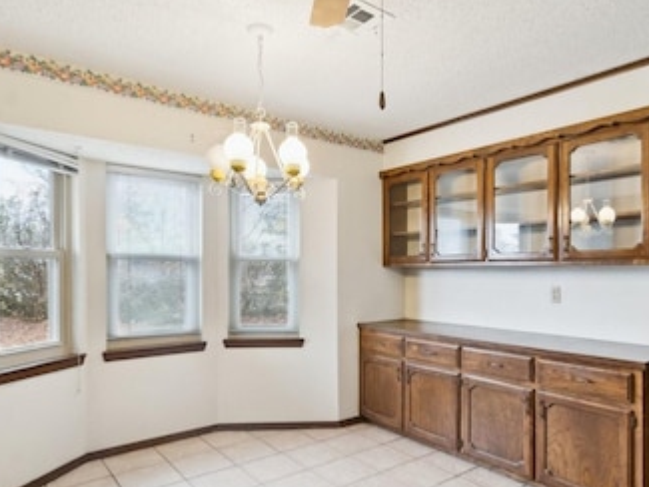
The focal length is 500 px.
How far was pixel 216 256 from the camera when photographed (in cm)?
398

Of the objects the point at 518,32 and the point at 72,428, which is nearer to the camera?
the point at 518,32

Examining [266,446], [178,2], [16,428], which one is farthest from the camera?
[266,446]

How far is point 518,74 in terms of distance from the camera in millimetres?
2909

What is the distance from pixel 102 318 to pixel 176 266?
0.64m

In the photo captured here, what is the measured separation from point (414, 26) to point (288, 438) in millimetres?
2992

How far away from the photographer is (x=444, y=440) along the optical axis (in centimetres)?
338

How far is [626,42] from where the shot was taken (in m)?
2.44

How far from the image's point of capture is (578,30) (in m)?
2.34

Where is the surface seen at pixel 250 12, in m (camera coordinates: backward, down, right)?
(-2.32, -1.05, -0.32)

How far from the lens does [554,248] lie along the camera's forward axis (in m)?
3.00

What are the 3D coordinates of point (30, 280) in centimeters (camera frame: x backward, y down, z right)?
(-323, 24, -181)

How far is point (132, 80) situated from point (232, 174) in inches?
40.9

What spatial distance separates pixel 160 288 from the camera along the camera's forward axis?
3.83 meters

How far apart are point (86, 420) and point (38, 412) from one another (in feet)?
1.38

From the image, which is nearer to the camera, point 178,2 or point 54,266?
point 178,2

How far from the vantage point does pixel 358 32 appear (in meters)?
2.46

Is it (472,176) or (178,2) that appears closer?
(178,2)

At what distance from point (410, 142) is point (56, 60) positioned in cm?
259

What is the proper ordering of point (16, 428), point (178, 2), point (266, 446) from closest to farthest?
1. point (178, 2)
2. point (16, 428)
3. point (266, 446)

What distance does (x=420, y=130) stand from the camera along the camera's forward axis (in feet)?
13.5

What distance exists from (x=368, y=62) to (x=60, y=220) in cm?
225

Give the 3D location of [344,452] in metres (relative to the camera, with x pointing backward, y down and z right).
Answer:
(-3.48, 1.49, 0.16)
